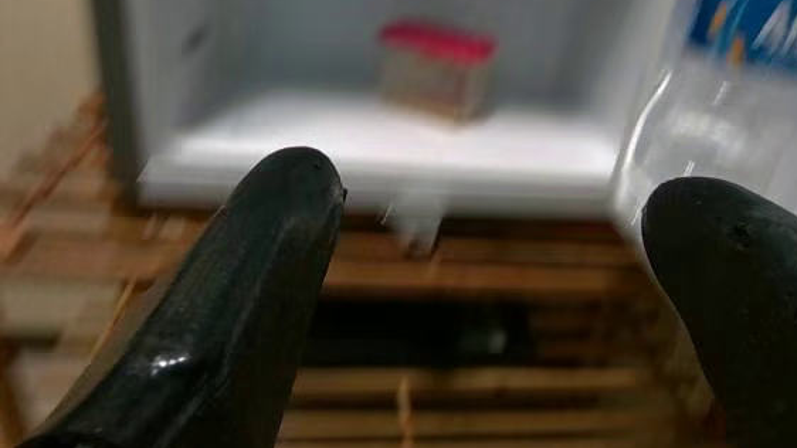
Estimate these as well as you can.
Give me the width of the container, please.
=> About 9.0 centimeters
What's the depth to the container?
=> About 46.6 centimeters
